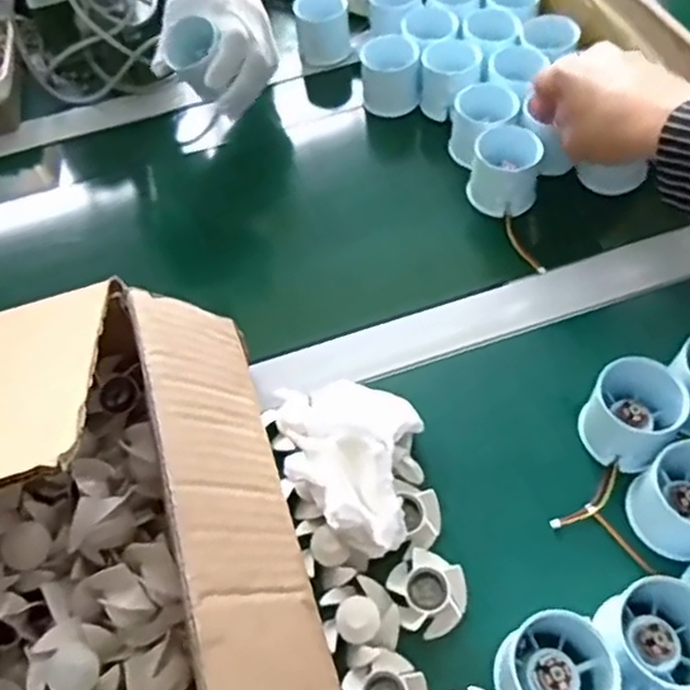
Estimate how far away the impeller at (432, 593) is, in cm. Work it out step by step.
Edges: (427, 550), (427, 640)
Physical size: about 5.1 cm
Size in pixels = 640 - 550 = 90 px
Focal length: about 710 px
Depth = focal length * physical size / size in pixels = 710 * 5.1 / 90 = 40.2 cm
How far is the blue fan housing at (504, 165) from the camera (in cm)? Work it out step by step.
Edges: (506, 123), (506, 217)
Physical size: about 7.6 cm
Size in pixels = 217 - 123 = 94 px
Depth = focal length * physical size / size in pixels = 710 * 7.6 / 94 = 57.4 cm
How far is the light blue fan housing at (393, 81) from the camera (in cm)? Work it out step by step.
Edges: (390, 33), (389, 118)
Physical size: about 8.0 cm
Size in pixels = sqrt((390 - 389)^2 + (118 - 33)^2) = 85 px
Depth = focal length * physical size / size in pixels = 710 * 8.0 / 85 = 66.8 cm
